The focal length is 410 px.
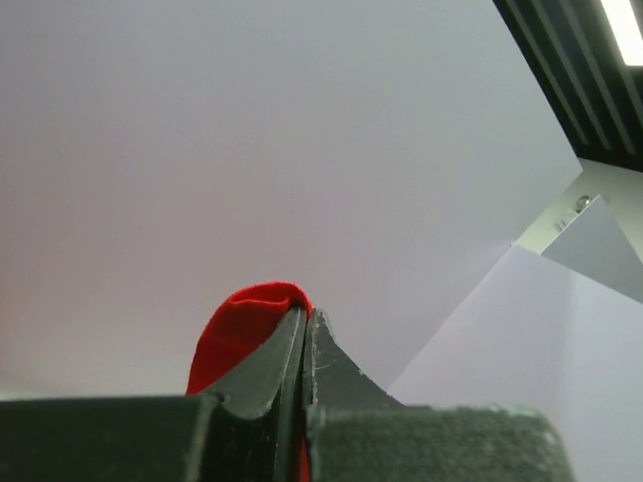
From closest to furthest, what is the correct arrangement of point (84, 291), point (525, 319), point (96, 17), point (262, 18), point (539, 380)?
point (96, 17), point (262, 18), point (84, 291), point (539, 380), point (525, 319)

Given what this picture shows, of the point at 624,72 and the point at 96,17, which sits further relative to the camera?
the point at 624,72

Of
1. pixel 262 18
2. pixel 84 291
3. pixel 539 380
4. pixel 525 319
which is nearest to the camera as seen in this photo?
pixel 262 18

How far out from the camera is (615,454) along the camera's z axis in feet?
2.475

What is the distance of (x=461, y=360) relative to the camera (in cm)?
108.3

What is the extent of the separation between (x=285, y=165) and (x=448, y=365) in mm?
696

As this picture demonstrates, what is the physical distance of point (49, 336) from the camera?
0.791 meters

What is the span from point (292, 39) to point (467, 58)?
1.304ft

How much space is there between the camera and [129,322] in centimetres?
83.8

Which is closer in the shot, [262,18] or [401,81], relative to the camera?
[262,18]

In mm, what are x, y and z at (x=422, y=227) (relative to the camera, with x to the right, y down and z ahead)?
(252, -34, 1026)

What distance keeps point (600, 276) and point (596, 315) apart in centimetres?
38.0

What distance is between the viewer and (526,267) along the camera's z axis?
1.117 meters

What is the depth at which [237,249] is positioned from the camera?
2.852 feet

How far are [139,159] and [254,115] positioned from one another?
8.75 inches

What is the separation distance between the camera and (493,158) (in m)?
1.024

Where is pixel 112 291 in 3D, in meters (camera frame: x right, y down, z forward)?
(-0.409, 0.099, 0.805)

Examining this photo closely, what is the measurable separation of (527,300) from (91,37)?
1.097 m

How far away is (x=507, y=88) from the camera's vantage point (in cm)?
95.5

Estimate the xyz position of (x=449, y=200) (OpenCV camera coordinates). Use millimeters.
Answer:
(321, -100, 1025)

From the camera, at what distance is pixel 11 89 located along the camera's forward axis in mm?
636

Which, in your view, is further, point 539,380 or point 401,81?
point 539,380

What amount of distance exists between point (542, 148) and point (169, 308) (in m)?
0.996
